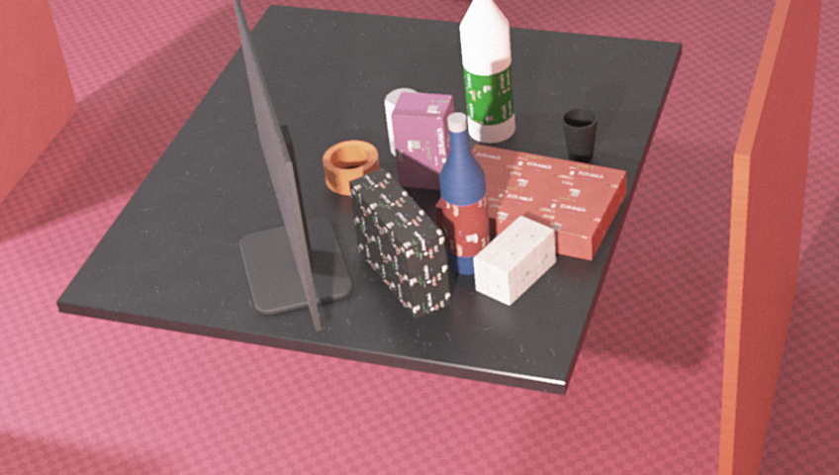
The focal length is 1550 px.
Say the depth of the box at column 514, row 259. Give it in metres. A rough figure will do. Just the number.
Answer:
2.6
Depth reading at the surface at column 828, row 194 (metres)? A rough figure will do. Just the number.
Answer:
3.7
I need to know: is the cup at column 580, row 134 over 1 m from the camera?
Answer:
yes
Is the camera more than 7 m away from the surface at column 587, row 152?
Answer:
no
